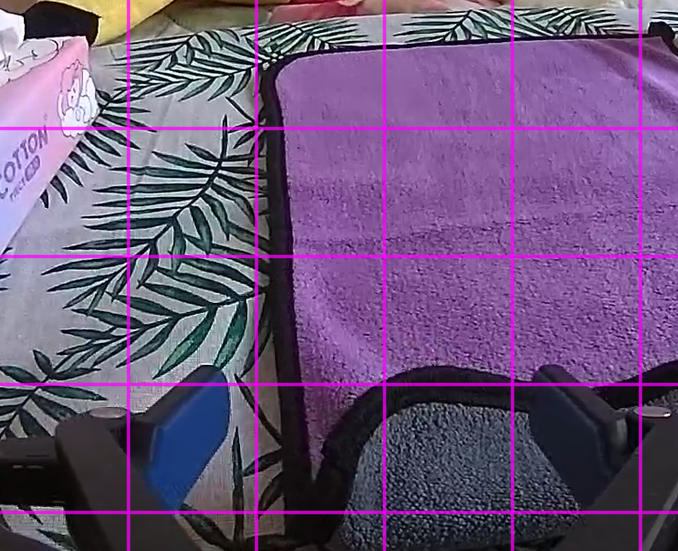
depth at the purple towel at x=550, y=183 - 29.8 cm
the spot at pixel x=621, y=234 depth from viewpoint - 27.1 cm
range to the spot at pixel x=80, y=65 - 33.4 cm
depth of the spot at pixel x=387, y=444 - 17.2 cm
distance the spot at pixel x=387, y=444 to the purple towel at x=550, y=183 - 17.4 cm
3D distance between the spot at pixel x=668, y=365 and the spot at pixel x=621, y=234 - 8.4 cm
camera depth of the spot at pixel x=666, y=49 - 40.7 cm
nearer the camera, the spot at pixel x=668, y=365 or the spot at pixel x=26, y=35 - the spot at pixel x=668, y=365
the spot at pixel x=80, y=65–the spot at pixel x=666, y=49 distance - 37.2 cm
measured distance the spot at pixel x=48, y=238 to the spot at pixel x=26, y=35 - 21.7 cm
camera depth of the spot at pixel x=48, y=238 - 29.0 cm
